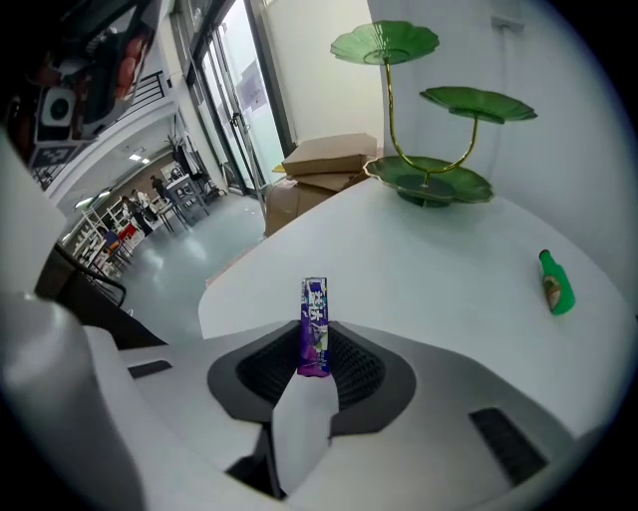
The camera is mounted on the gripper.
<question>Tell me the distance from the viewpoint to point (x=318, y=126). (in centimeters) Digits only.</question>
<answer>89.5</answer>
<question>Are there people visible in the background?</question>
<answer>Yes, there are.</answer>
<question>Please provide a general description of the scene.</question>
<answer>A gripper is positioned at a white table, with a small item in purple packaging between its jaws. Other objects rest on the table, and cardboard is stacked on the floor nearby. A glass door and a larger indoor area with people and furniture are visible in the background.</answer>
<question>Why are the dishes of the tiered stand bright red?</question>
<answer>The dishes of the tiered stand are not red; they are green.</answer>
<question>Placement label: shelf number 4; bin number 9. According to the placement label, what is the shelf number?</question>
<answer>The shelf number is 4.</answer>
